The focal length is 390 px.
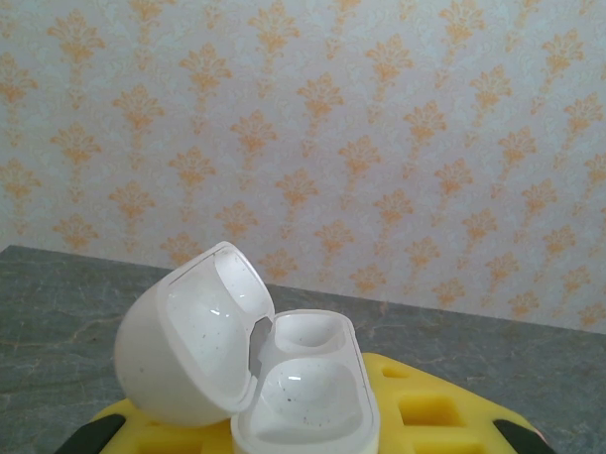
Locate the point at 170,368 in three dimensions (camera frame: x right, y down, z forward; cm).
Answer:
(-1.9, 2.0, 5.5)

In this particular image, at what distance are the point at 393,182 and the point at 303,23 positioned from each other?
23.5 cm

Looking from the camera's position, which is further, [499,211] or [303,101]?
[499,211]

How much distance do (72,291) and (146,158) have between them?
7.51 inches

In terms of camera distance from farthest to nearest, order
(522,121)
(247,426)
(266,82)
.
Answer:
(522,121)
(266,82)
(247,426)

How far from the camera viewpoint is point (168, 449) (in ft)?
0.197

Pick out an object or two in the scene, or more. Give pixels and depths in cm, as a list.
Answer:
- white charging case [304, 393]: 6.5 cm

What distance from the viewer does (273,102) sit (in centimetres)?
48.7

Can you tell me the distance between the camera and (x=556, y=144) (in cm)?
54.5

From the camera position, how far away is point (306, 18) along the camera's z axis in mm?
450

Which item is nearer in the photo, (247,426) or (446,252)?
(247,426)

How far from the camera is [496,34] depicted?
475mm

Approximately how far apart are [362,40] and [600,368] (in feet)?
2.016

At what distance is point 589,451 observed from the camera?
44.8 cm

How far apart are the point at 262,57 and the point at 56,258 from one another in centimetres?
38.6

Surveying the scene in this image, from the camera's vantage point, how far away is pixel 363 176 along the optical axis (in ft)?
1.771

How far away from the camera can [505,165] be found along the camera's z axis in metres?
0.551

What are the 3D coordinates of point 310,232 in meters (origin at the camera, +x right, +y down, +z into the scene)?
(0.012, 0.008, 0.569)
